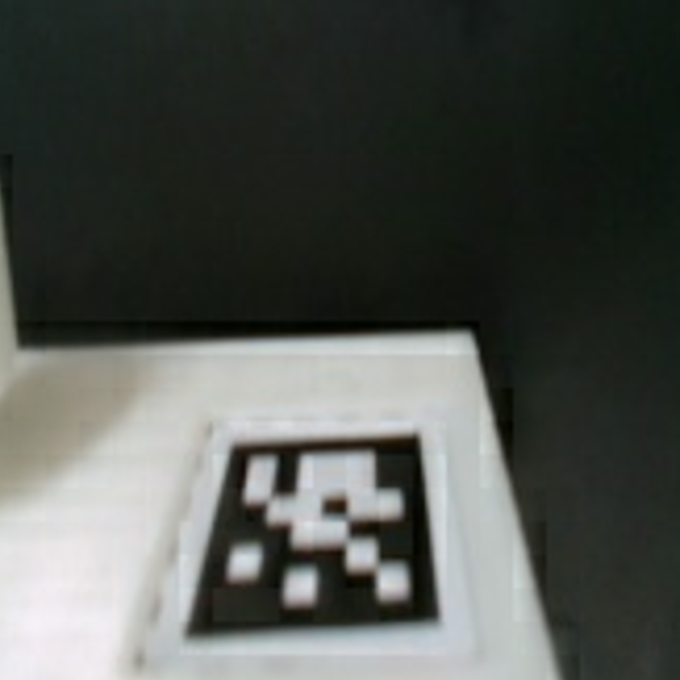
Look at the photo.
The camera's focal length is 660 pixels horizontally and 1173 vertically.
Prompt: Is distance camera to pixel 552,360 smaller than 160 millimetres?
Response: Yes.

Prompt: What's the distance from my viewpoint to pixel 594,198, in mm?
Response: Around 90 millimetres.

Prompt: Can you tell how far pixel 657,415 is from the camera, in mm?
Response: Its depth is about 94 millimetres.

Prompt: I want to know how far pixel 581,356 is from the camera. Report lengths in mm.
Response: It's roughly 94 millimetres from the lens.

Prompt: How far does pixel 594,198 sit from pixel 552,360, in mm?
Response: That's roughly 14 millimetres.

